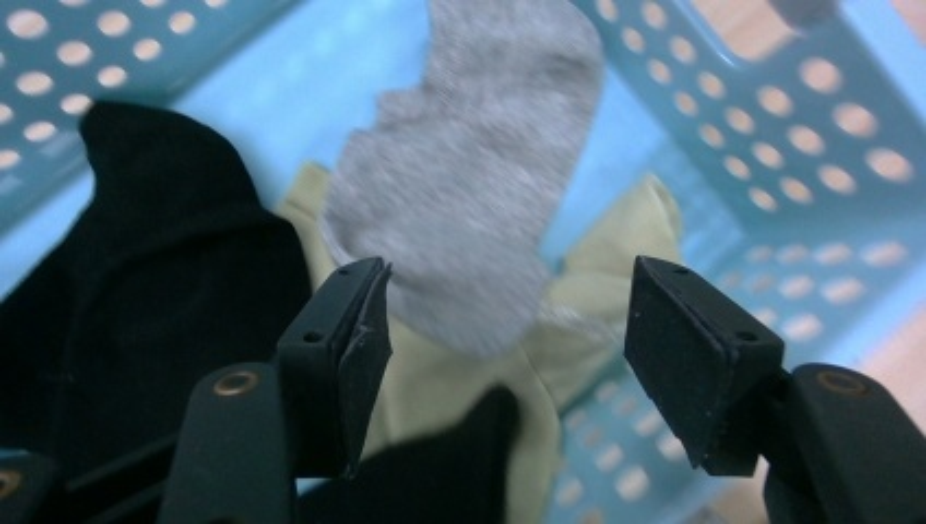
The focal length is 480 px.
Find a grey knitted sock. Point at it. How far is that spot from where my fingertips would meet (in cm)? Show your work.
Where the fingertips would meet: at (503, 293), depth ≈ 11.4 cm
Grey knitted sock: at (470, 186), depth ≈ 17.5 cm
Forward = object depth − fingertip depth = 17.5 − 11.4 = 6.1 cm
Right of the fingertips ≈ -0.7 cm
Down from the fingertips ≈ -3.5 cm
Total distance = √(forward² + right² + down²) = √(6.1² + (-0.7)² + (-3.5)²) = 7.1 cm
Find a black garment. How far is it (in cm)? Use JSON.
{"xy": [164, 263], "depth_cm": 15.3}
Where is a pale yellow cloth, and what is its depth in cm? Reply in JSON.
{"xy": [610, 256], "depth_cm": 17.0}
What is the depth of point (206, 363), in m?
0.159
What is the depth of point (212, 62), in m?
0.179
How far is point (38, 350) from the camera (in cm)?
15.3
